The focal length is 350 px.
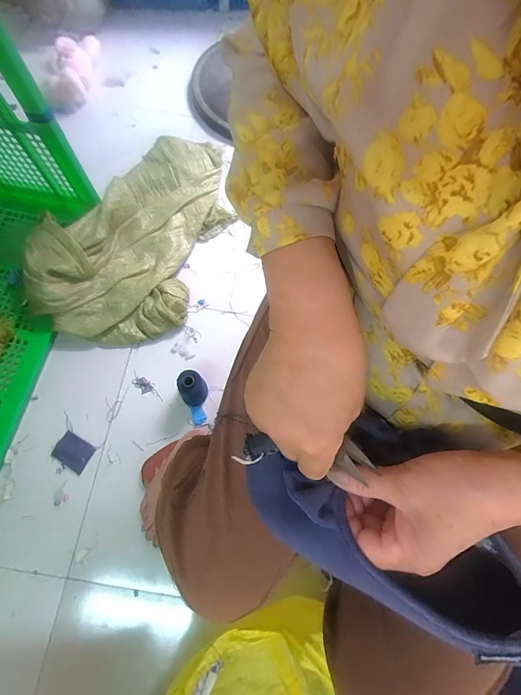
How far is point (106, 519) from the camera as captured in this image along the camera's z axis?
725 millimetres

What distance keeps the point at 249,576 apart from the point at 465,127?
0.34 metres

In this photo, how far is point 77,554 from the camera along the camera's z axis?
2.284 feet

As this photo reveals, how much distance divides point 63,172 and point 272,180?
0.77m

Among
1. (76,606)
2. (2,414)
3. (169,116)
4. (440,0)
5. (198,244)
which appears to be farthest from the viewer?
(169,116)

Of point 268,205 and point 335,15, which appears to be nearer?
point 335,15

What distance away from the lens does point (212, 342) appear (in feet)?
2.76

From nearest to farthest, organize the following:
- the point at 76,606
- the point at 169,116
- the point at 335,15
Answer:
the point at 335,15, the point at 76,606, the point at 169,116

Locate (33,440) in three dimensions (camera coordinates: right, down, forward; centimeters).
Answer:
(-49.1, 20.2, 75.3)

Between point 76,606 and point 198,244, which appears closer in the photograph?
point 76,606

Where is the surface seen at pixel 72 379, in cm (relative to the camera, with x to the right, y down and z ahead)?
(-42.9, 7.2, 79.4)

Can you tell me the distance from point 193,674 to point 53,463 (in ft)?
1.61

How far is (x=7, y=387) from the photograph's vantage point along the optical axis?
78.0 cm

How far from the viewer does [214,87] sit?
3.457 ft

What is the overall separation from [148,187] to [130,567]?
901mm

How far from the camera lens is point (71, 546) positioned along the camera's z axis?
0.70m

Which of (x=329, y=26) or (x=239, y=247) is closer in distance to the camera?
(x=329, y=26)

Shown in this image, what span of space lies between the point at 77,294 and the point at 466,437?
0.79 metres

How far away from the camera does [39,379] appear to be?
2.605 feet

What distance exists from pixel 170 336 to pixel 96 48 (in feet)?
3.24

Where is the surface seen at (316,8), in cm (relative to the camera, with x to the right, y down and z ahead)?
(2.5, -15.0, 15.4)

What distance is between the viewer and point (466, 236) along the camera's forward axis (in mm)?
159

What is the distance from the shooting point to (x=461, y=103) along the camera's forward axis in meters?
0.14
